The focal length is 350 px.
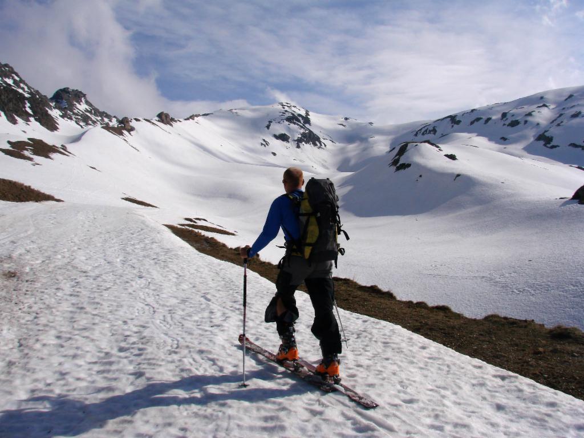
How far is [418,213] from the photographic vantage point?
45.3m

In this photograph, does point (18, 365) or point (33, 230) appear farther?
point (33, 230)

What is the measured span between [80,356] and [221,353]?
241 centimetres

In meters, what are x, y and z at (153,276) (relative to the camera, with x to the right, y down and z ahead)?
(-4.52, 1.88, 11.32)

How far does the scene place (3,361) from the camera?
5754 mm

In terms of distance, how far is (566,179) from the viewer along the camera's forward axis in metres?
58.4

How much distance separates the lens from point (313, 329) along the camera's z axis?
5.24m

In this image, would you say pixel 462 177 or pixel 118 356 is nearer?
pixel 118 356

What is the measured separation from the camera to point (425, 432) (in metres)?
4.54

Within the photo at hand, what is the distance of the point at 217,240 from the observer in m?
23.4

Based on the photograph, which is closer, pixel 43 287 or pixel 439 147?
pixel 43 287

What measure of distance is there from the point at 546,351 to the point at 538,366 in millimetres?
1120

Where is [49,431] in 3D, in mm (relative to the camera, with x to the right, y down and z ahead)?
(-2889, 2535, 4148)

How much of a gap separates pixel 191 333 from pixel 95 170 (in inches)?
2380

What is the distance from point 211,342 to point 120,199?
39700mm

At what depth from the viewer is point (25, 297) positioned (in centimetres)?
866

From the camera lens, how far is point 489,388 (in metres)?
5.95

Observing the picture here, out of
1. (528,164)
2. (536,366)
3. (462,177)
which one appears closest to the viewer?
(536,366)

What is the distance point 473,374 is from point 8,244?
15.9 m

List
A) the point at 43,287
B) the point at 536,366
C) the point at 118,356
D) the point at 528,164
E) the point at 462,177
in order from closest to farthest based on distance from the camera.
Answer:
the point at 118,356 < the point at 536,366 < the point at 43,287 < the point at 462,177 < the point at 528,164

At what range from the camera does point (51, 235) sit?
50.8ft

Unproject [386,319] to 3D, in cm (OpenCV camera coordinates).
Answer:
(292, 310, 1077)

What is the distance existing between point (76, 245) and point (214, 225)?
81.4 ft
